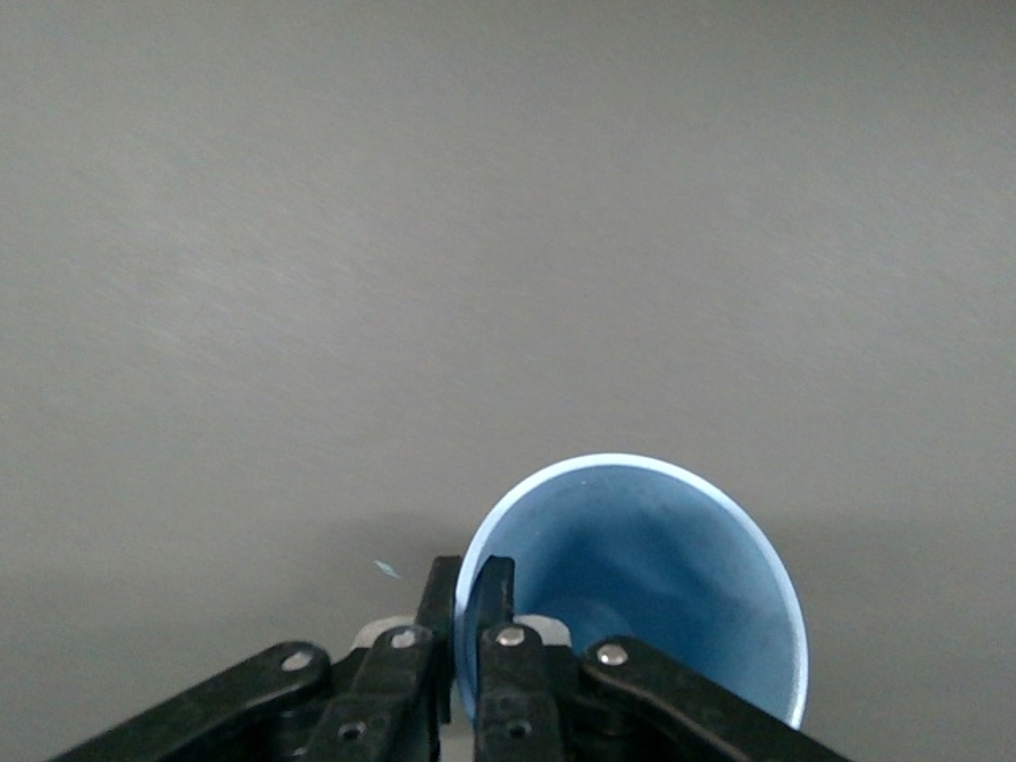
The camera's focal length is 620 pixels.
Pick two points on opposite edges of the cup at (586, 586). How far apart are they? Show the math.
Physical span ≈ 8.1 cm
Edges: (458, 582), (794, 594)
Span in pixels = √((794 - 458)² + (594 - 582)²) = 336 px
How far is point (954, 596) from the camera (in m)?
0.268
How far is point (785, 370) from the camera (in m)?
0.266
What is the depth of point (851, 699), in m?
0.261
